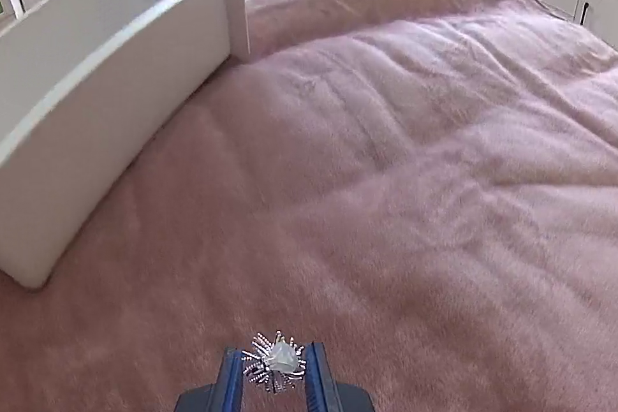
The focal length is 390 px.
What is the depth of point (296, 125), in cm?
27.1
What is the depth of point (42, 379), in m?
0.185
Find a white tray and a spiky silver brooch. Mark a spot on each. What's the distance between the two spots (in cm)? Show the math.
White tray: pixel (22, 141), depth ≈ 16.2 cm
Spiky silver brooch: pixel (277, 362), depth ≈ 12.6 cm
Difference in the image plane ≈ 15.9 cm
Depth difference = 16.2 - 12.6 = 3.6 cm
Total distance = √(difference in the image plane² + depth difference²) = √(15.9² + 3.6²) = 16.3 cm
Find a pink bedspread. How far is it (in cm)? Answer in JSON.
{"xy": [515, 238], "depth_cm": 21.0}
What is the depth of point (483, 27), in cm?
37.7
